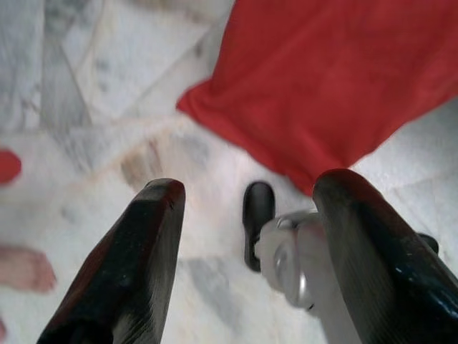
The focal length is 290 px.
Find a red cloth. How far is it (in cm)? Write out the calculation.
Pixel: (10, 163)
Edge pixels: (10, 151), (10, 181)
Size in pixels = 181 - 151 = 30 px
Physical size ≈ 6.5 cm
Depth = focal length × physical size / size in pixels = 290 × 6.5 / 30 = 62.8 cm
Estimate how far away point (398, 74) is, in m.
0.305
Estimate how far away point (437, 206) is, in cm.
58.0
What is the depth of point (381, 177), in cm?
58.6
